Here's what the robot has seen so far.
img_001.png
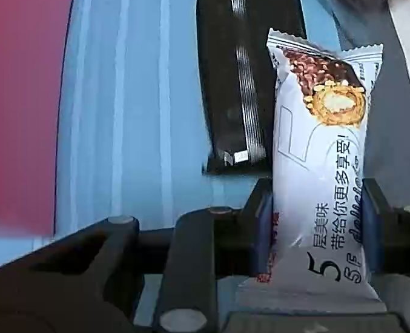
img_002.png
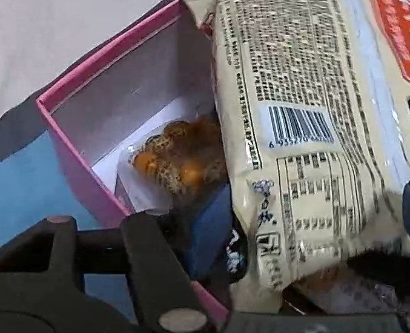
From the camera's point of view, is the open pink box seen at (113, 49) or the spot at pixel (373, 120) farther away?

the open pink box seen at (113, 49)

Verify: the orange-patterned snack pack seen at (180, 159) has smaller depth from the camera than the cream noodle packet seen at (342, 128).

no

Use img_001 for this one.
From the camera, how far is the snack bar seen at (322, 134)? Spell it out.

fourteen centimetres

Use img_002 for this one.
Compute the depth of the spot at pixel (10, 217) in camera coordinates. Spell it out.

twenty-eight centimetres

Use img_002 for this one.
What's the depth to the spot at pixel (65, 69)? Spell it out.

thirty-three centimetres

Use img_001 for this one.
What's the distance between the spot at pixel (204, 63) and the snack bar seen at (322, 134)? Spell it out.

ten centimetres

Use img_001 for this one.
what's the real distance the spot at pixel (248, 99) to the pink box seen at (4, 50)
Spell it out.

eleven centimetres

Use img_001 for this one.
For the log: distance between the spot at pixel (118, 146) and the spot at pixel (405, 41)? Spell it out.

sixteen centimetres

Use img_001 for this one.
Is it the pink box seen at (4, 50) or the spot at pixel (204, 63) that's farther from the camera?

the spot at pixel (204, 63)

